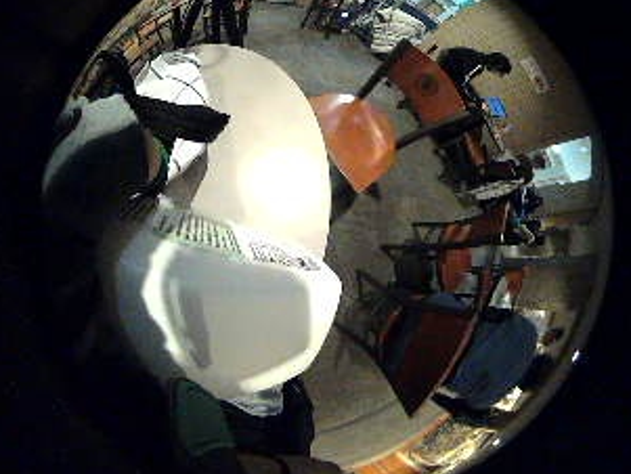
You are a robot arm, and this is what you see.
How far is the surface at <305, 183> from the surface at <376, 112>? I need it in centimetres. Answer: 79 cm
What's the z-distance of the surface at <309, 118> from the camera? I need it in centimetres. Answer: 21 cm
At what distance from the camera does the surface at <434, 173> appear? I need it in centimetres. Answer: 162 cm
